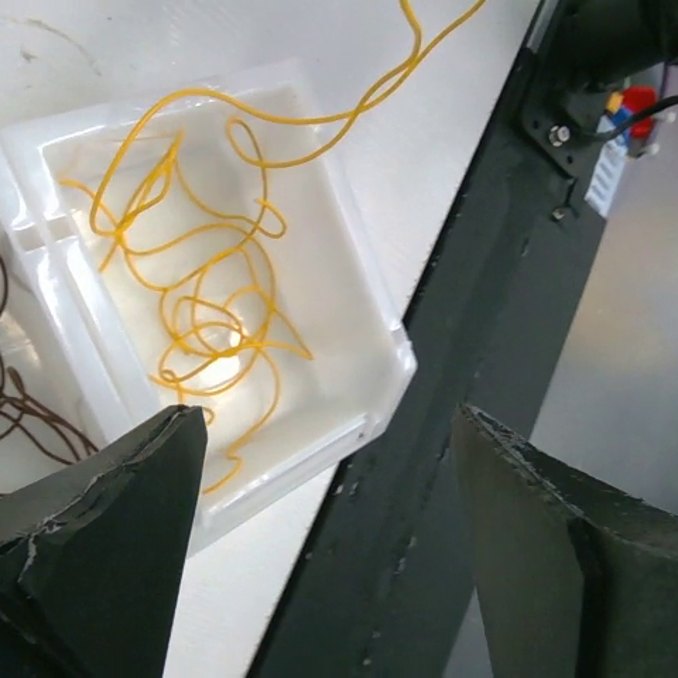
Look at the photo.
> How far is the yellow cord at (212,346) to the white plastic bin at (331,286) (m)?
That's roughly 0.067 metres.
